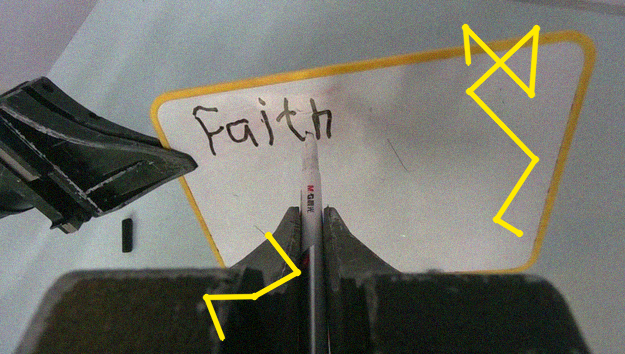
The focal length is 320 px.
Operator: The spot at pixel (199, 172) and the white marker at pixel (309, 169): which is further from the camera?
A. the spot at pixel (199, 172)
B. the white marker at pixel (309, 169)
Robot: A
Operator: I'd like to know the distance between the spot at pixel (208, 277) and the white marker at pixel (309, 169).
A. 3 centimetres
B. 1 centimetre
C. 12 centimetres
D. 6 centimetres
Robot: C
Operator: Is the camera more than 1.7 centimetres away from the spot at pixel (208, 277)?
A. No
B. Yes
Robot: B
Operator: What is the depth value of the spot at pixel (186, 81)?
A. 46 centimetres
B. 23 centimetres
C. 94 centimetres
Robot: A
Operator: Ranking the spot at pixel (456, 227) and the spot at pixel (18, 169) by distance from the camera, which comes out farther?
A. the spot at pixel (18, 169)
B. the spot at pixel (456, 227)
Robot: B
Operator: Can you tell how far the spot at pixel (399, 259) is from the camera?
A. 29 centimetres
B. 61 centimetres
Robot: A
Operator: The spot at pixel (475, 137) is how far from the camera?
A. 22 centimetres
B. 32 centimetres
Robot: A
